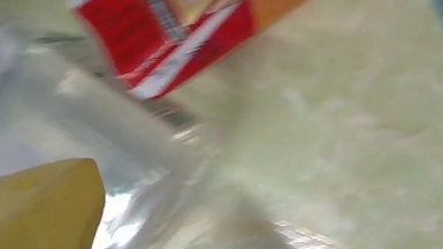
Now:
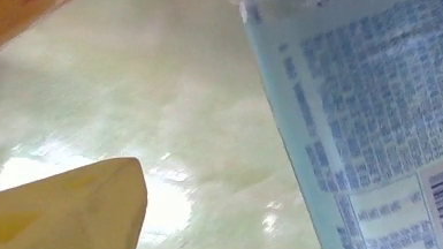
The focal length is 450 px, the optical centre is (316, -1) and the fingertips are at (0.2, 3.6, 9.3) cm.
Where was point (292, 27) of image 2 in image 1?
out of view
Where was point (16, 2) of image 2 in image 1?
out of view
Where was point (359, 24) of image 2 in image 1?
out of view
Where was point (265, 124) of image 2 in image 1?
[424, 90]
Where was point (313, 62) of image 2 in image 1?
out of view
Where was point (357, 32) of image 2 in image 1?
out of view
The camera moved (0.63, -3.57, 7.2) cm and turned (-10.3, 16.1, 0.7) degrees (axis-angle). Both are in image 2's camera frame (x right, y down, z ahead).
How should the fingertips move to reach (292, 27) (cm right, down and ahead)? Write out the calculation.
In image 1: out of view, so can't triangulate
Depth by eye ≈ 8.3 cm
Right of the camera = (x - centre x) × depth / focal length = (292 - 316) × 8.3 / 450 = -0.4 cm
Down from the camera = (y - centre y) × depth / focal length = (27 - (-1)) × 8.3 / 450 = 0.5 cm
From the fingertips = (right, down, depth) - fingertips = (-0.4, 0.5, 8.3) - (0.2, 3.6, 9.3) = (-0.6, -3.1, -1.0) cm
Between the fingers? no
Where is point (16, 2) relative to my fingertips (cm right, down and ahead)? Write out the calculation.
In image 1: out of view, so can't triangulate
Depth by eye ≈ 7.8 cm
Right of the camera = (x - centre x) × depth / focal length = (16 - 316) × 7.8 / 450 = -5.2 cm
Down from the camera = (y - centre y) × depth / focal length = (2 - (-1)) × 7.8 / 450 = 0.1 cm
From the fingertips = (right, down, depth) - fingertips = (-5.2, 0.1, 7.8) - (0.2, 3.6, 9.3) = (-5.4, -3.5, -1.5) cm
Between the fingers? no
